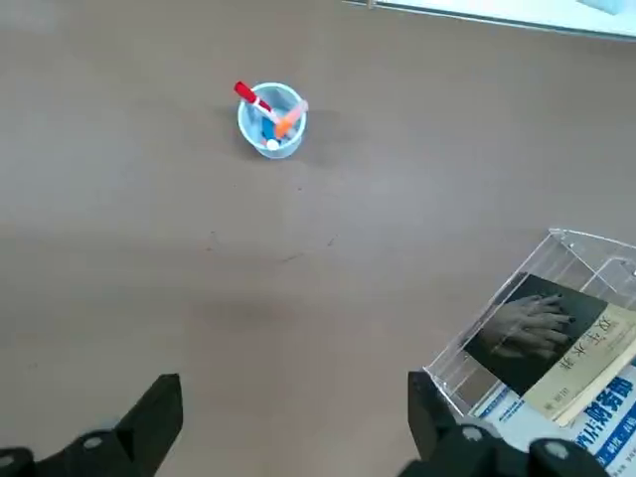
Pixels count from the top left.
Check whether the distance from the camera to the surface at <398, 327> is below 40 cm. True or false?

false

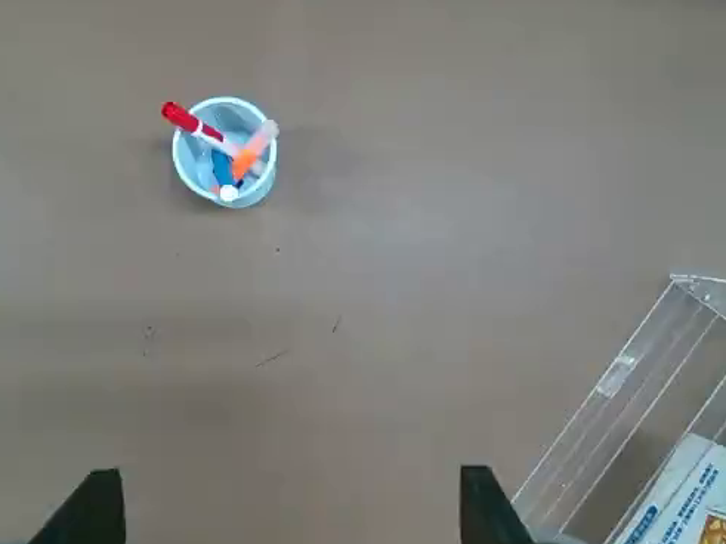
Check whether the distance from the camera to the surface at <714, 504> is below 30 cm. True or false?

false

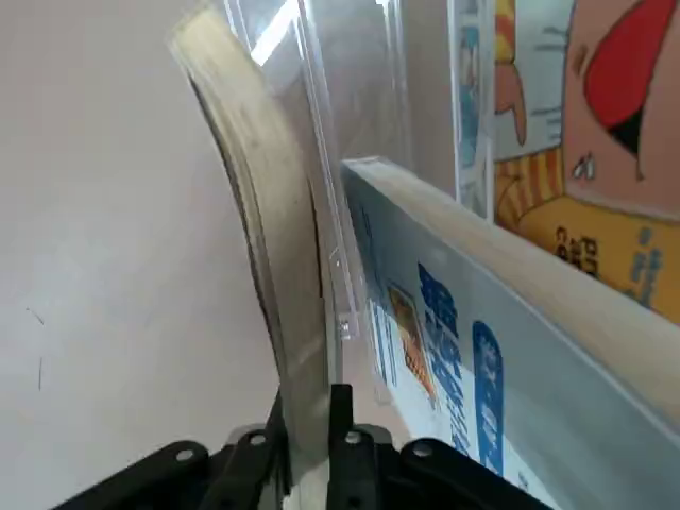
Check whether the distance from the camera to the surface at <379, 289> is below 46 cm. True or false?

true

